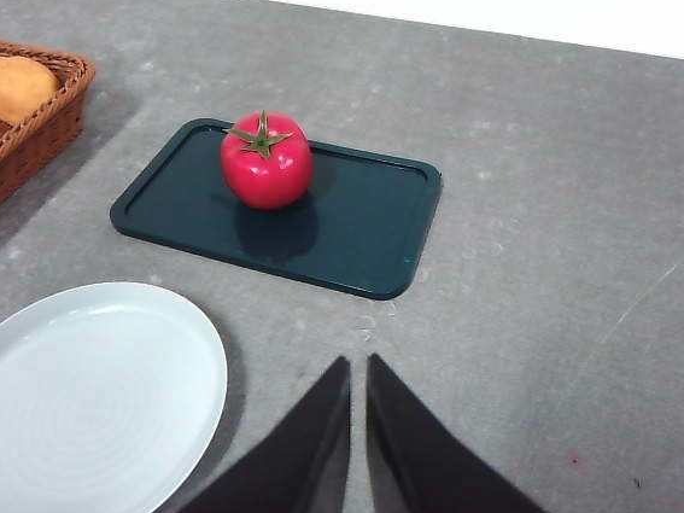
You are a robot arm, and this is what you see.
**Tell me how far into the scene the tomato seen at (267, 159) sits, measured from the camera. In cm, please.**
43.4 cm

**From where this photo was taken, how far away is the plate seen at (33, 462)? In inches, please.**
13.3 in

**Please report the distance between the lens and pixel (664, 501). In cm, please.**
32.1 cm

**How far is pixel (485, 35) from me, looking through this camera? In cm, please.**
67.6 cm

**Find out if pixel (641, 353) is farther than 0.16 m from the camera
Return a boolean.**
True

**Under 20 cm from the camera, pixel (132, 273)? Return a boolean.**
False

